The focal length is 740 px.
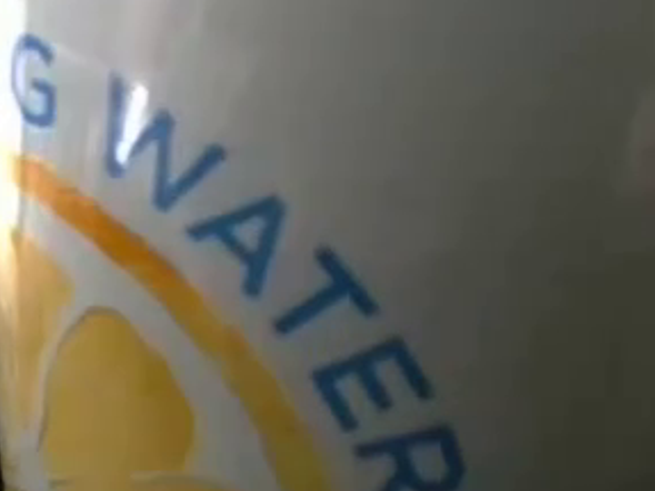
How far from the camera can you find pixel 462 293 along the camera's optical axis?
0.04 metres

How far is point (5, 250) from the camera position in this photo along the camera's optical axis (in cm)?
5.2

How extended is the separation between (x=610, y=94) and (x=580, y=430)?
0.02m

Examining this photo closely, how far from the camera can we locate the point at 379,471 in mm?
47

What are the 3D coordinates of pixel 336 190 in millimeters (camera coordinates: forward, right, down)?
(42, 0, -3)

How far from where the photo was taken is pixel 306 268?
1.73 inches

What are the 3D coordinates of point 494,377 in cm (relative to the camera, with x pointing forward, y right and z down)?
(4.5, 1.0, 0.8)

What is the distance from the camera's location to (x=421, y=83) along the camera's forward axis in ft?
0.13

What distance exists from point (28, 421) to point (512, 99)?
4.2 centimetres

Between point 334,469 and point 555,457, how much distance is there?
14 mm

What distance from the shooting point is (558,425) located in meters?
0.05

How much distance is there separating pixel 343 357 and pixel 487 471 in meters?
0.01

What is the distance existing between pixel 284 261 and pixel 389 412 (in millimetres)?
11

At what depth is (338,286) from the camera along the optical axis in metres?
0.04

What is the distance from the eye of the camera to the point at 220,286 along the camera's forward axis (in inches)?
1.78

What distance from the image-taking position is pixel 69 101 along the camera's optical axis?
0.04 meters

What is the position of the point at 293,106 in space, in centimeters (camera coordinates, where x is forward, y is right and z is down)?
(4.1, -0.2, -0.8)
